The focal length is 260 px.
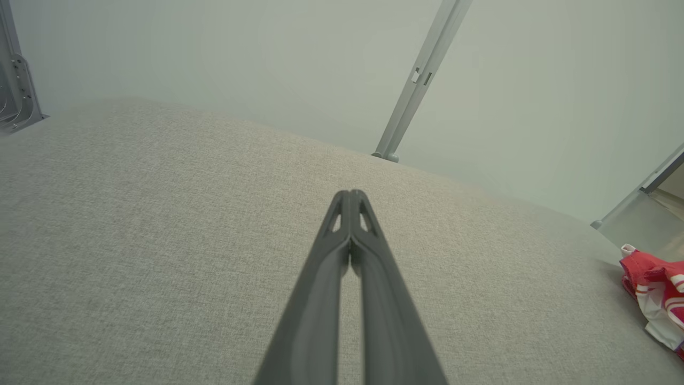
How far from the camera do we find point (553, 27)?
2.074 feet

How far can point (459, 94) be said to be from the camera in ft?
2.38

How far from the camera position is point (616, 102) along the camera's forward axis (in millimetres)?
746

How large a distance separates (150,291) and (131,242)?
0.05 m

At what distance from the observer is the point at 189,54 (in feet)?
2.06

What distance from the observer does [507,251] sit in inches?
14.14

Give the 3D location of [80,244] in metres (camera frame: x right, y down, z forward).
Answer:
(-0.200, 0.047, 0.189)

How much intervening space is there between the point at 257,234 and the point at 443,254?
8.35 inches

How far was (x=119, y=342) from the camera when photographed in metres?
0.15

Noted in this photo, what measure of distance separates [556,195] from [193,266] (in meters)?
1.17

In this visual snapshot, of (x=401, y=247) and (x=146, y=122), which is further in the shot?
(x=146, y=122)

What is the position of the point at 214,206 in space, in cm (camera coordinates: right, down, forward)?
(-12.8, 2.3, 25.7)

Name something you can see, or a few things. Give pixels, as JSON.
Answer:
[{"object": "garment", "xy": [655, 302]}]

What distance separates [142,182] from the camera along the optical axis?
0.833 feet

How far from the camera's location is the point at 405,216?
341 millimetres

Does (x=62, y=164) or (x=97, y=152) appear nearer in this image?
(x=62, y=164)

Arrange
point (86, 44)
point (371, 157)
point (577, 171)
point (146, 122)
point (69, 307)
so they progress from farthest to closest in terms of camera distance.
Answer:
point (577, 171)
point (86, 44)
point (371, 157)
point (146, 122)
point (69, 307)

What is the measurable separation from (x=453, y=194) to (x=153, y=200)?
16.82 inches
